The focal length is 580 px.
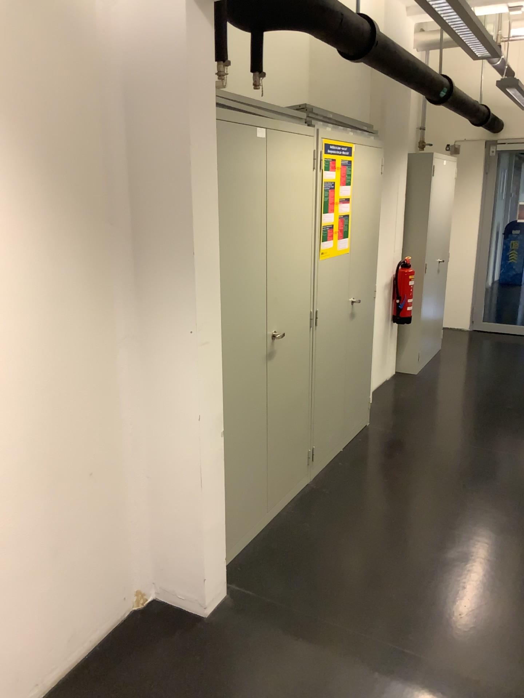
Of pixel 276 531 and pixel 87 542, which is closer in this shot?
pixel 87 542

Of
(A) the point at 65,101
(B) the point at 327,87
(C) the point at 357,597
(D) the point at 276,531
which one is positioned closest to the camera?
(A) the point at 65,101

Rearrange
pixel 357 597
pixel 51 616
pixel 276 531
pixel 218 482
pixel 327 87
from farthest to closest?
pixel 327 87
pixel 276 531
pixel 357 597
pixel 218 482
pixel 51 616

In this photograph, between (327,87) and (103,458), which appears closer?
(103,458)

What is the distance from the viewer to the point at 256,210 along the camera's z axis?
246 cm

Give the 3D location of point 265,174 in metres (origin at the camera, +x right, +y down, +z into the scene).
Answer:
(0.02, -0.72, 2.49)

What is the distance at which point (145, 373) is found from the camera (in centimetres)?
214

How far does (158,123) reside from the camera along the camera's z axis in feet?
6.14

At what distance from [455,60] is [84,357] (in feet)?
11.1

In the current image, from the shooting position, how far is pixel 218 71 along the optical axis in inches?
83.0

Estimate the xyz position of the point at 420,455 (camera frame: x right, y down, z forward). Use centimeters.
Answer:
(99, 71, 360)

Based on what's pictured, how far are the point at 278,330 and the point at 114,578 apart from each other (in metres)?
1.29

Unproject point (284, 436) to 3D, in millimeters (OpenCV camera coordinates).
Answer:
(117, 486, 2967)

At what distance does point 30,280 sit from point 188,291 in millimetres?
498

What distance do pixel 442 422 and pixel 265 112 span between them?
2.57 meters

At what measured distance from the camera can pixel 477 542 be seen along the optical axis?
8.87 ft

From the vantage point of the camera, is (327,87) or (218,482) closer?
(218,482)

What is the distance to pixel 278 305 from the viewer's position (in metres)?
2.77

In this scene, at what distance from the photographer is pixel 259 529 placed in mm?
2811

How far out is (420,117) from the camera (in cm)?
485

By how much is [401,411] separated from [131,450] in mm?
2628

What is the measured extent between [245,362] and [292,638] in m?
1.10

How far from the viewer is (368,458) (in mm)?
3592
